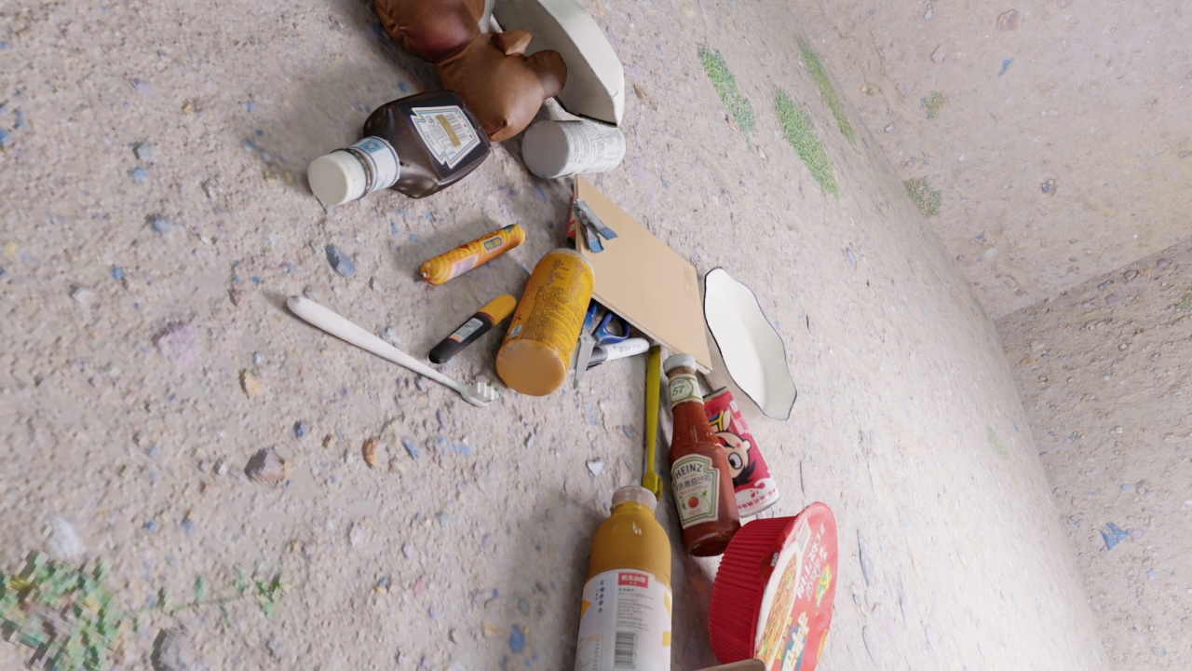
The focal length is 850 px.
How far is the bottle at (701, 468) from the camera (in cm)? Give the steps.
Edges: (675, 354), (714, 557)
Real size across the view ≈ 20.5 cm
Apparent size = √((714 − 675)² + (557 − 354)²) = 207 px
Depth = focal length × real size / apparent size = 850 × 20.5 / 207 = 84.2 cm
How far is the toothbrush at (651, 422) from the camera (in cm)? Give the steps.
Edges: (652, 345), (650, 491)
Real size across the view ≈ 14.5 cm
Apparent size = √((652 − 650)² + (491 − 345)²) = 146 px
Depth = focal length × real size / apparent size = 850 × 14.5 / 146 = 84.4 cm
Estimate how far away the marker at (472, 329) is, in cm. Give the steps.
Edges: (429, 360), (514, 297)
Real size across the view ≈ 8.4 cm
Apparent size = √((514 − 429)² + (360 − 297)²) = 106 px
Depth = focal length × real size / apparent size = 850 × 8.4 / 106 = 67.4 cm
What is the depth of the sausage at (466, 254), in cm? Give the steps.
Edges: (421, 277), (524, 231)
Real size across the view ≈ 9.6 cm
Apparent size = √((524 − 421)² + (277 − 231)²) = 113 px
Depth = focal length × real size / apparent size = 850 × 9.6 / 113 = 72.2 cm
